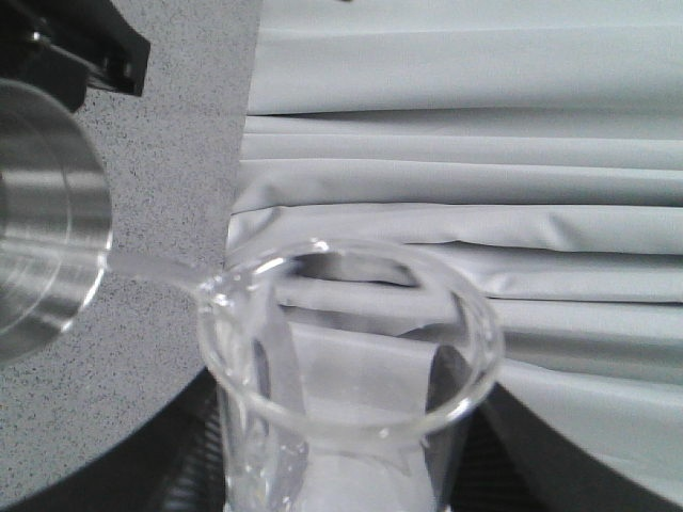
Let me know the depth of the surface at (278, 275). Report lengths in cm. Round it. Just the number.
12
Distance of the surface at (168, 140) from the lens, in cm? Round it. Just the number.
46
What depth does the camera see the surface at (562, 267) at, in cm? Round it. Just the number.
52
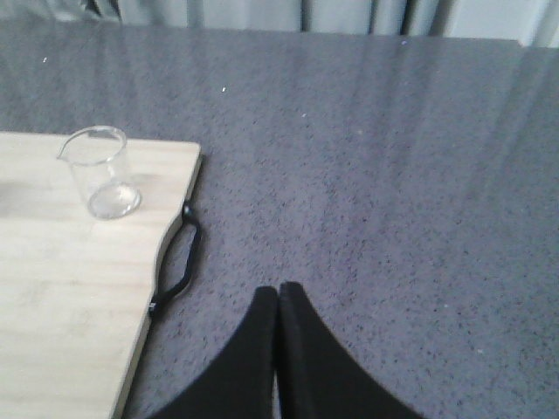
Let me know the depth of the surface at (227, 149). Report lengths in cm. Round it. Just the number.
47
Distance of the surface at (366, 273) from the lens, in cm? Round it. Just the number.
35
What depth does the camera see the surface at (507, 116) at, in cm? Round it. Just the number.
53
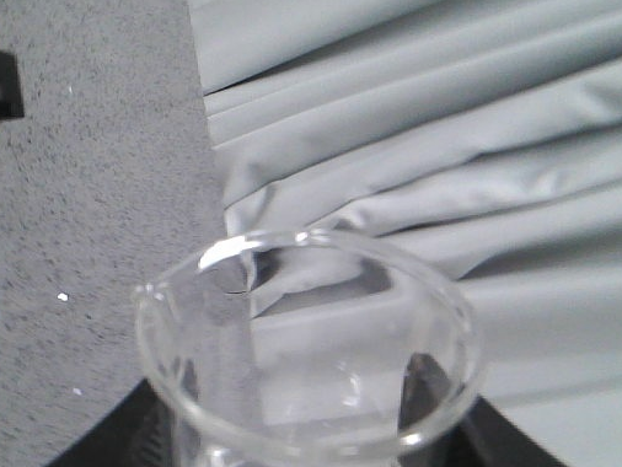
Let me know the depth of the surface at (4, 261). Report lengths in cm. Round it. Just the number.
34
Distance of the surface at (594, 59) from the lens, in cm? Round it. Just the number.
48
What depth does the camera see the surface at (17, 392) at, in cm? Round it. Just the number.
33
